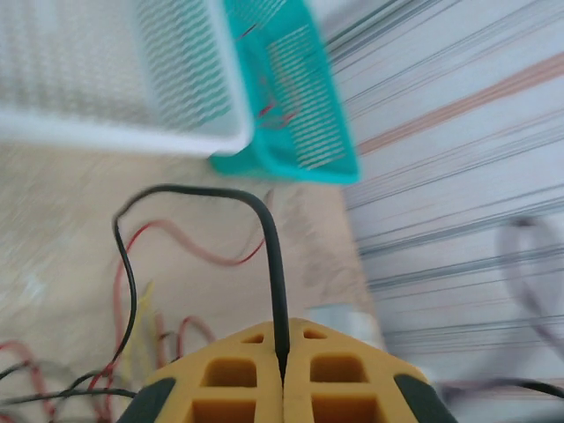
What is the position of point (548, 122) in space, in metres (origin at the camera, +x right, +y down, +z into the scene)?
(0.461, -0.149, 0.579)

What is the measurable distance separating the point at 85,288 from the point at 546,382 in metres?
0.735

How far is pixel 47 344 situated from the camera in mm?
250

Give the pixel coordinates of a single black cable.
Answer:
(269, 238)

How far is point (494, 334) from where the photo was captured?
0.632m

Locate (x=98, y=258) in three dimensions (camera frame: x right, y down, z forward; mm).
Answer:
(-157, 43, 297)

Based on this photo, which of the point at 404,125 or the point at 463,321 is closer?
the point at 463,321

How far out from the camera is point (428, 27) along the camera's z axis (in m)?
0.682

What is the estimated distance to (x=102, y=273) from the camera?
0.974 feet

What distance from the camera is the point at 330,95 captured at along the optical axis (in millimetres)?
579

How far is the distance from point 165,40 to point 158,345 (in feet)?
1.060

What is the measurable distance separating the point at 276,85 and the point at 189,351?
0.472 m

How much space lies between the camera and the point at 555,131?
574 millimetres

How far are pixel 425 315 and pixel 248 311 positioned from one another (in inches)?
17.77

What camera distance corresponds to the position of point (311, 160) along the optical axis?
58.8 centimetres

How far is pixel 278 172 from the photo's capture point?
36.8cm

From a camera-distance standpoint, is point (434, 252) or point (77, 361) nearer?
point (77, 361)

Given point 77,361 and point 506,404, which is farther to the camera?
point 506,404
